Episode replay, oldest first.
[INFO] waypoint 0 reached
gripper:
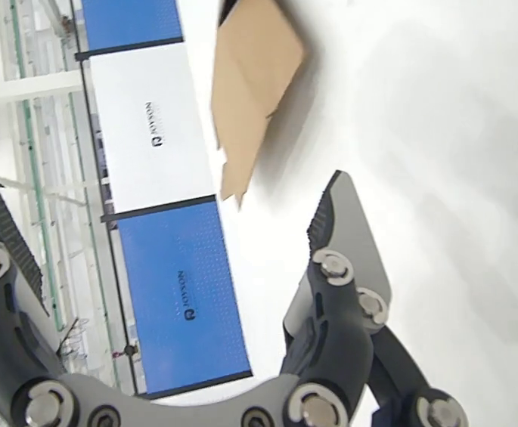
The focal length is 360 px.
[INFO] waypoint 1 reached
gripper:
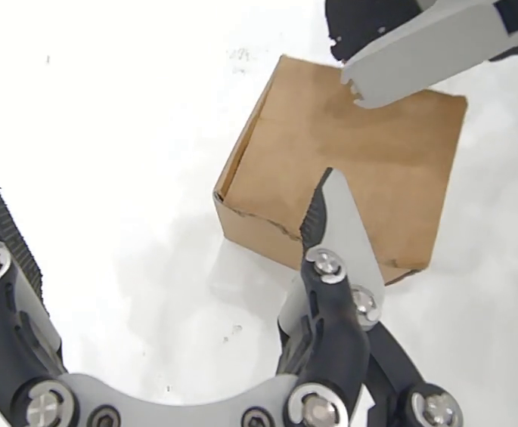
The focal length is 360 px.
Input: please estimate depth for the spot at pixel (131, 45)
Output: 0.9 feet.
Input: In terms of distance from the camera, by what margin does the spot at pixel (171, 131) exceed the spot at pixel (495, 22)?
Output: 0.5 feet.
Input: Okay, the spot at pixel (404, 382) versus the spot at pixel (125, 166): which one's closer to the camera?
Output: The spot at pixel (404, 382).
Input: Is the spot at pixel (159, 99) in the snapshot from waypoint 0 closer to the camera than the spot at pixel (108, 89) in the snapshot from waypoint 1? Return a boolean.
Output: False
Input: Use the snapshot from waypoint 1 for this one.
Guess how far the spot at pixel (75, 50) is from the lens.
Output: 0.9 feet.
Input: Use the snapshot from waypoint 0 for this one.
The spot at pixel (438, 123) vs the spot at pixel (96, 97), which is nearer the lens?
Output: The spot at pixel (438, 123).
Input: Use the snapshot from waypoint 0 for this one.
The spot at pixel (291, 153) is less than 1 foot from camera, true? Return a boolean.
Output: True
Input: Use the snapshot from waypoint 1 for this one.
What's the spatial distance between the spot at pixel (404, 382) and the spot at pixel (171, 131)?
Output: 0.7 feet.
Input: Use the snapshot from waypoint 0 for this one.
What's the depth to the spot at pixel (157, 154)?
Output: 9.0 feet.
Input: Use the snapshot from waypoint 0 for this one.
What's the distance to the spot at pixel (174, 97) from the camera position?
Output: 9.2 feet.
